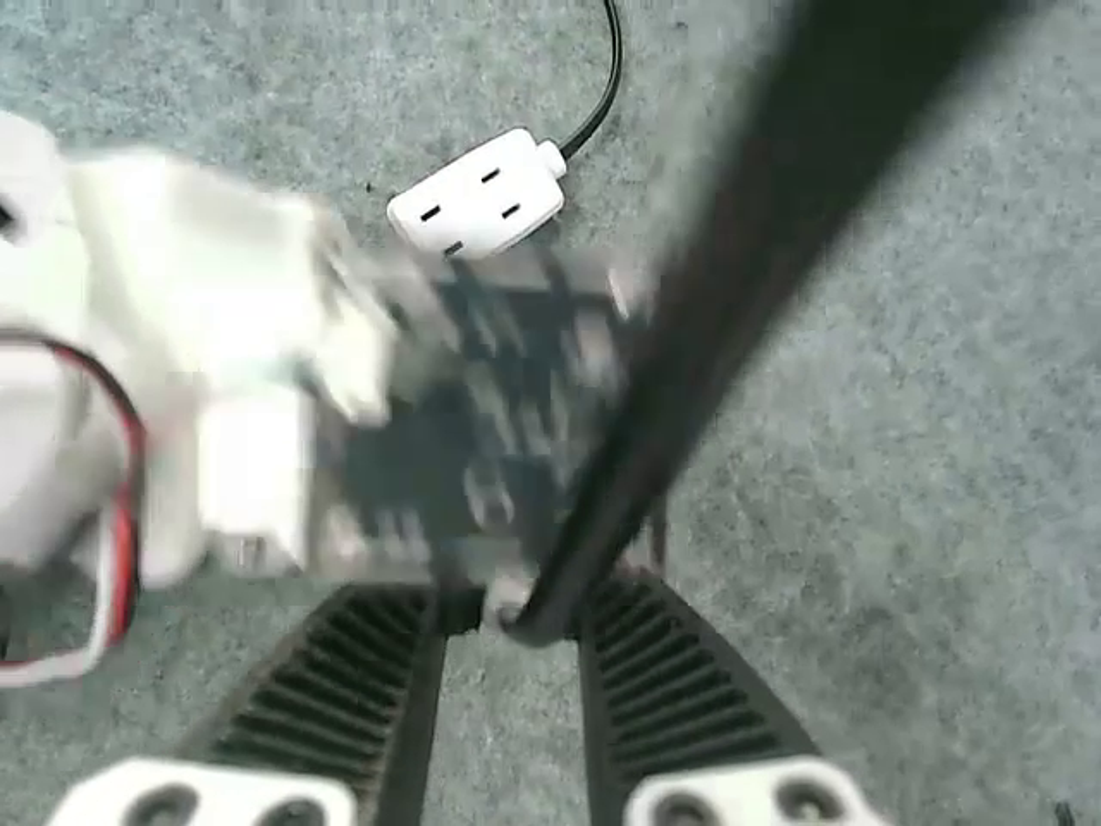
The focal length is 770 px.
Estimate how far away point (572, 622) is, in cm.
11.4
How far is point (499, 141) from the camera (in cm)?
24.2
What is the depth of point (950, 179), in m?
0.280
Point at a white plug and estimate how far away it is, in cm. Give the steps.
Location: (499, 193)
Opposite edges: (413, 246), (561, 154)
Span in pixels = √((561 - 413)² + (246 - 154)²) = 174 px
Actual span ≈ 5.6 cm
Distance = focal length · actual span / span in pixels = 770 · 5.6 / 174 = 24.8 cm
